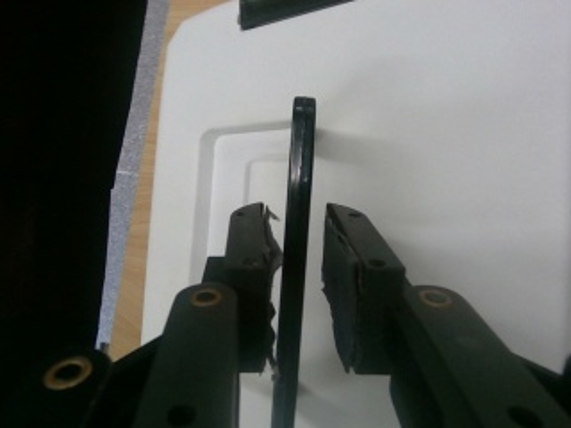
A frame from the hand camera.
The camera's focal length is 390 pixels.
Estimate the distance from the camera to the point at column 129, row 61. I need it in cm. Leave out the unit. -> 97.0
Need depth of the point at column 120, row 320 from the camera. I need it in cm. Leave out the unit. -> 43.2
From the viewpoint of this shot, is the point at column 40, row 307 under 200 cm away? Yes or no? -> Yes.
